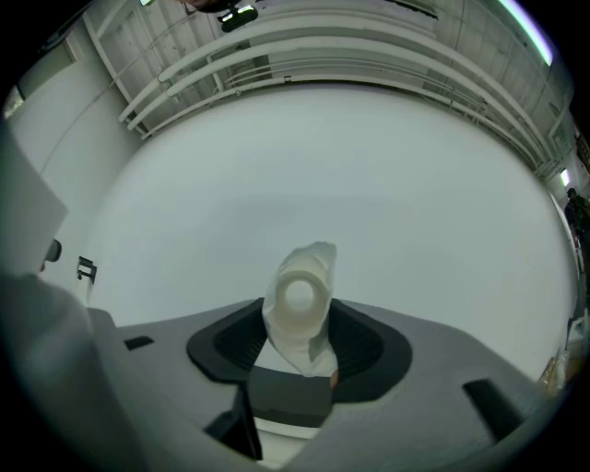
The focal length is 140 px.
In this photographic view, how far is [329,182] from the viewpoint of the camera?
34.5 cm

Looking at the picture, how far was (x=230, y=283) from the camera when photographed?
267mm

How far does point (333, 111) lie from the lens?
1.751 ft

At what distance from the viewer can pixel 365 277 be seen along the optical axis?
24.1 centimetres

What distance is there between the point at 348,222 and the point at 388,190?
156mm

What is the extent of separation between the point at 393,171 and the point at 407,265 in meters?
0.28

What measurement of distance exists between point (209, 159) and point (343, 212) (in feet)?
1.84

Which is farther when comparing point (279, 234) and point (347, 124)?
point (347, 124)

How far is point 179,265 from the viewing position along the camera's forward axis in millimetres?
301

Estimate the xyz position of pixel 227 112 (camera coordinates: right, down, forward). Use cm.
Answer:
(-48.4, -85.3, 74.2)

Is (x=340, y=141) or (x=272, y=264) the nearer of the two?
(x=272, y=264)

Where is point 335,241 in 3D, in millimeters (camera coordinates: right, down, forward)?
(80, 16, 278)

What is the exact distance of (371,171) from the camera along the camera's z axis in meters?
0.34

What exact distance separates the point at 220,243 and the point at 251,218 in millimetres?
95

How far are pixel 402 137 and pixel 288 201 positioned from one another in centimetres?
53.9

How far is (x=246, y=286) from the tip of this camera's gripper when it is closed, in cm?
18.7

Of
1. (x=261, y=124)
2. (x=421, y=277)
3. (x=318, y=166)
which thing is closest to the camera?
(x=421, y=277)

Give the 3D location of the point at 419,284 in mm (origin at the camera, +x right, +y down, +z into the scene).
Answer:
(250, 103, 216)

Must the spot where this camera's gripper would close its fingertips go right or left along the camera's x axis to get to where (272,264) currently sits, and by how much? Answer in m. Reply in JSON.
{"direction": "left", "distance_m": 0.040}

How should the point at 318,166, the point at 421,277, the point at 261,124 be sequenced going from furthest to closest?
1. the point at 261,124
2. the point at 318,166
3. the point at 421,277

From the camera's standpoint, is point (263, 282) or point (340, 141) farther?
point (340, 141)

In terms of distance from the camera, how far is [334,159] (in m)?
0.38

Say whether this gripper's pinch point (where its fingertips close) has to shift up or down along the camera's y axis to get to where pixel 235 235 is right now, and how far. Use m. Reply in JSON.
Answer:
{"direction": "up", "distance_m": 0.048}

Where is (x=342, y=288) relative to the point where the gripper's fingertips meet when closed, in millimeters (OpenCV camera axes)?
(93, 47, 133)

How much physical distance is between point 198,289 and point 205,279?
29 millimetres

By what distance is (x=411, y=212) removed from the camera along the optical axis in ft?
0.92

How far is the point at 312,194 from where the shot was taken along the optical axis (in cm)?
33.5
